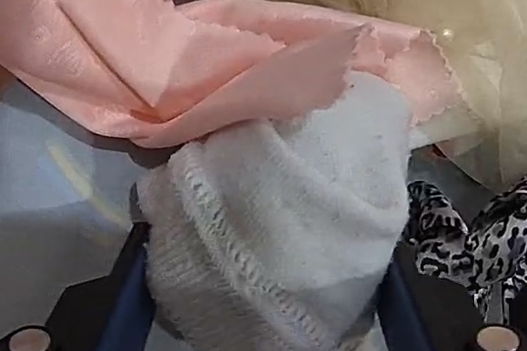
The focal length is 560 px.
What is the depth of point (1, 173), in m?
0.12
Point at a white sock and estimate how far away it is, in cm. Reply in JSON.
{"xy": [286, 215], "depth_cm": 9.6}
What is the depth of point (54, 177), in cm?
12.7
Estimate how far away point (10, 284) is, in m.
0.11
